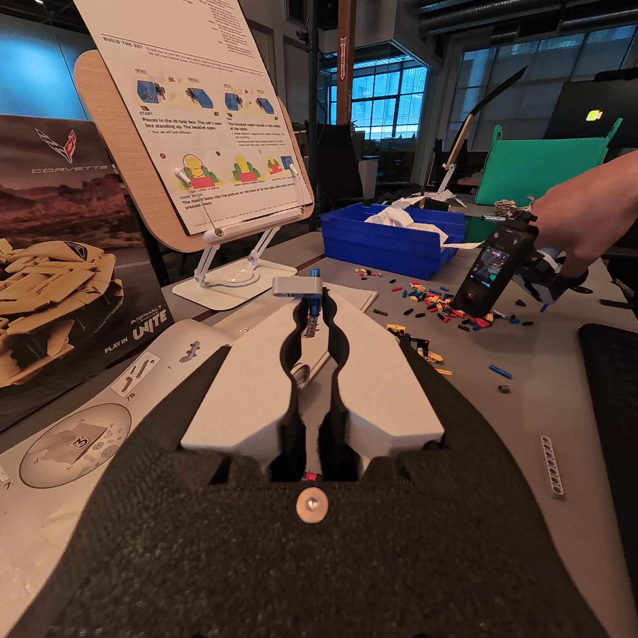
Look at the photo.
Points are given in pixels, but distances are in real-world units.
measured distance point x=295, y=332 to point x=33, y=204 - 32.6 centimetres
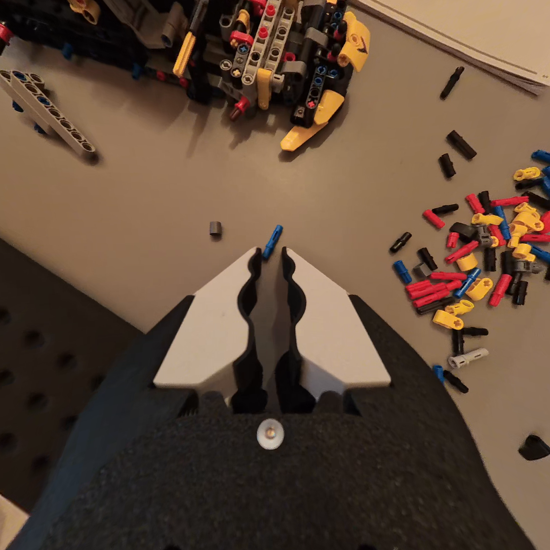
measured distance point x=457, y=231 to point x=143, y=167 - 21.8 centimetres
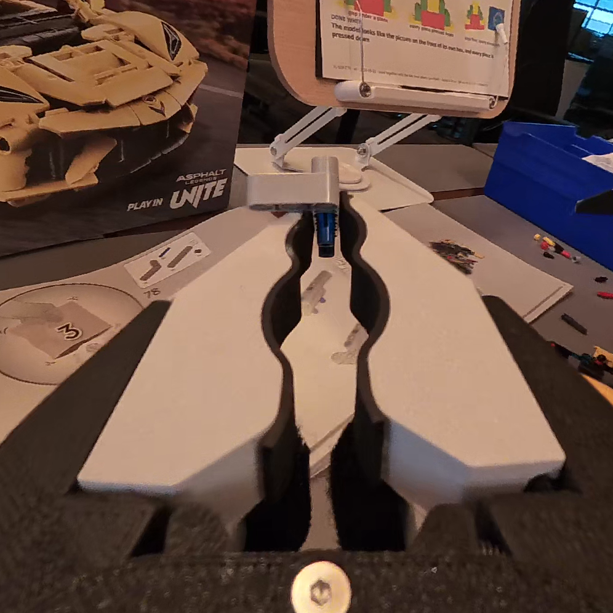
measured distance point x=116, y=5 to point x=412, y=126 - 37.1 centimetres
